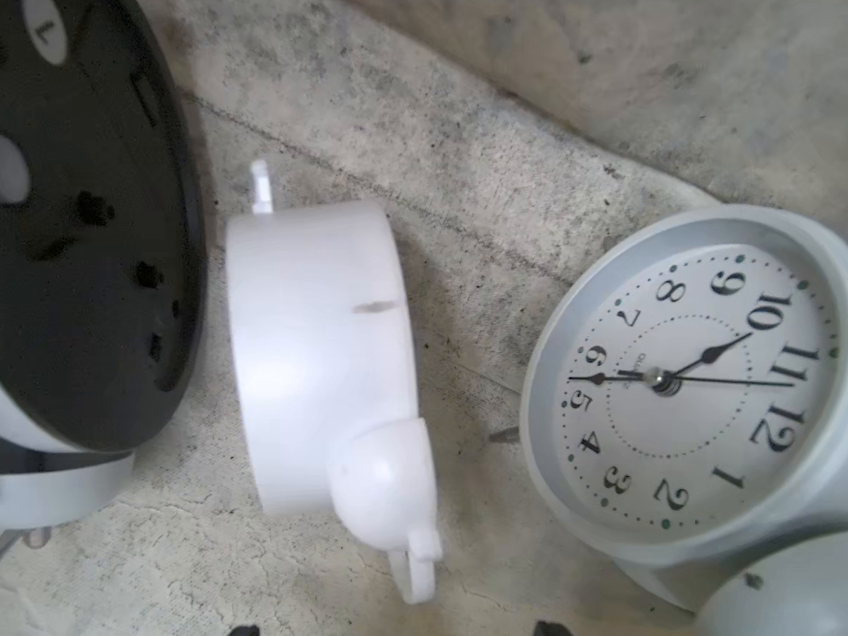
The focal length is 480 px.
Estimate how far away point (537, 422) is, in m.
0.178
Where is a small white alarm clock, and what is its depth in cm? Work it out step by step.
Location: (322, 352)
Endpoints: (239, 398), (415, 369)
Size in the image = sqrt((415 - 239)**2 + (398 - 369)**2) = 178 px
Real size ~ 4.1 cm
Depth = focal length * real size / size in the image = 480 * 4.1 / 178 = 11.1 cm
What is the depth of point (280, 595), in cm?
16.8
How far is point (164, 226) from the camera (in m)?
0.160
